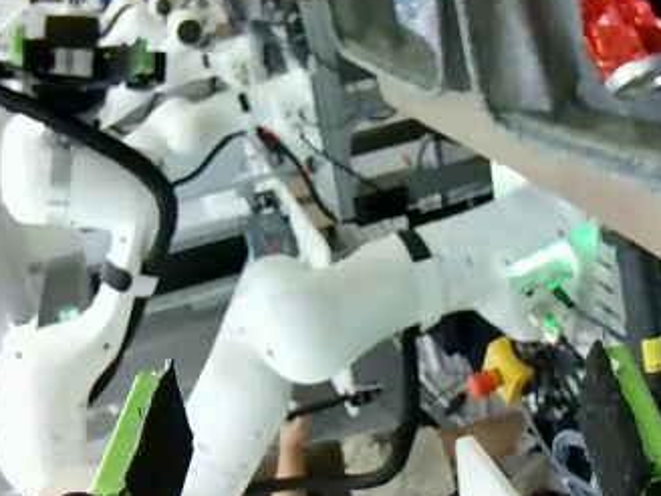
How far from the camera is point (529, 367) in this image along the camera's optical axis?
3.364ft

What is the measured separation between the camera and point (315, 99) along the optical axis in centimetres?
179.3

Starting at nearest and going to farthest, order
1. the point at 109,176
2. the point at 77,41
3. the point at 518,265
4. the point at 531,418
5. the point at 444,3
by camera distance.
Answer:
the point at 444,3 → the point at 77,41 → the point at 109,176 → the point at 518,265 → the point at 531,418

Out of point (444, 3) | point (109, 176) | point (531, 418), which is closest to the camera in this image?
point (444, 3)

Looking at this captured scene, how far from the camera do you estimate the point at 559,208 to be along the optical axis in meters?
0.856

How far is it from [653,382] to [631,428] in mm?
690

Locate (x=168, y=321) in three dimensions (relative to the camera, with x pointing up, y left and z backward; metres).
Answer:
(-0.517, 1.117, -5.024)

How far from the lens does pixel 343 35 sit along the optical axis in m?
0.800

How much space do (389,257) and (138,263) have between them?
279 mm

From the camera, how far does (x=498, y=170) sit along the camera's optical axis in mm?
979

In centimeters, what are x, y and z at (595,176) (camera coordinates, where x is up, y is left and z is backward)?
(5.2, -20.0, -53.3)

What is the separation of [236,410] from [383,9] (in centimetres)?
47.9

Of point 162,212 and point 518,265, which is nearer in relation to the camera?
point 162,212

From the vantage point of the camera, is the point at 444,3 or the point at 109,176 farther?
the point at 109,176

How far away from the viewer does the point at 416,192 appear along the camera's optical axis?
7.035ft

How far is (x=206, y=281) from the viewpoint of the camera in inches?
214.25

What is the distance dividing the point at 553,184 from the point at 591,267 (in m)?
0.255

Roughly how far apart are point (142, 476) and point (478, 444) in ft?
3.549

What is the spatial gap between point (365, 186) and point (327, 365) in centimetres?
131.2

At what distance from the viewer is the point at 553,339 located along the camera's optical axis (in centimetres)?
88.9

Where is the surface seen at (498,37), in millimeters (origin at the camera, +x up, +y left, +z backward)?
(143, -115, -482)

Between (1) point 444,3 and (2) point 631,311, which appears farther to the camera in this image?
(2) point 631,311

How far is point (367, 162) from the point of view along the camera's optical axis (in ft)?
7.230
